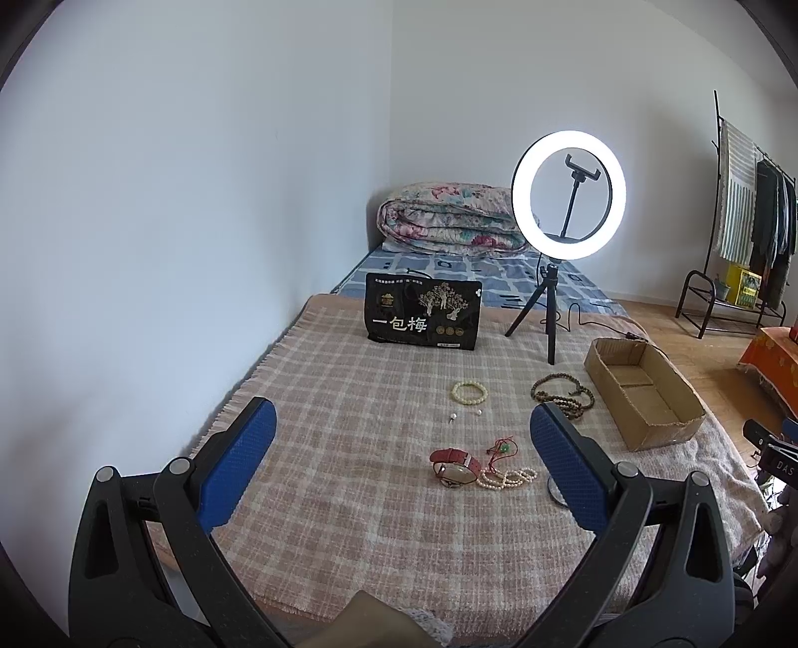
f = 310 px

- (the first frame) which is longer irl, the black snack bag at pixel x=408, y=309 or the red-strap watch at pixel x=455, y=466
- the black snack bag
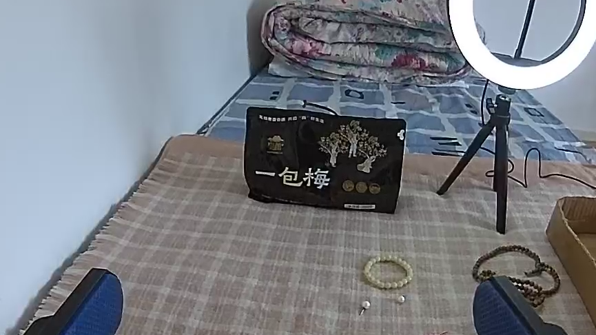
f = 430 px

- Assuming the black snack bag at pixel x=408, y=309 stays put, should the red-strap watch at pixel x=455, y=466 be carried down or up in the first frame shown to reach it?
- up
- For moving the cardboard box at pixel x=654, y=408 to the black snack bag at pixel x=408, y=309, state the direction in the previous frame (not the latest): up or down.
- up
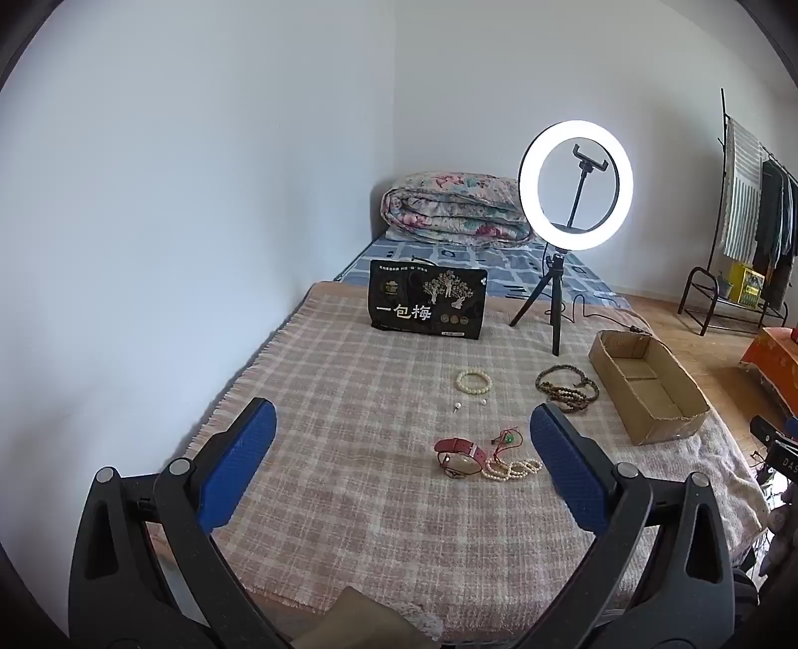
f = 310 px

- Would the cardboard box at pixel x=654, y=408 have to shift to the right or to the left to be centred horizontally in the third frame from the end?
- left
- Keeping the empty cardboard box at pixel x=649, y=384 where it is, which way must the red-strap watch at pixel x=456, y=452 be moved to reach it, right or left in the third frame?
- right
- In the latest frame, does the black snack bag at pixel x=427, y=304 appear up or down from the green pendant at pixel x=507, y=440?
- up
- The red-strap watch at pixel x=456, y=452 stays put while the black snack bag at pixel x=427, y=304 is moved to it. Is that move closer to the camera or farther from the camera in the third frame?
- closer
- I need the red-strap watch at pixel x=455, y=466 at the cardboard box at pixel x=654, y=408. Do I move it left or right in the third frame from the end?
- right
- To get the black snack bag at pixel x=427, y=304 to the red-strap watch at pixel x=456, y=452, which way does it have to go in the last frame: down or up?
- down
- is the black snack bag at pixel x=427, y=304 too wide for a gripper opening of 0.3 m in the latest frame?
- nope
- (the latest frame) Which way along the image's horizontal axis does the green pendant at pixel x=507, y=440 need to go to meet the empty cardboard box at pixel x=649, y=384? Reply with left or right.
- right
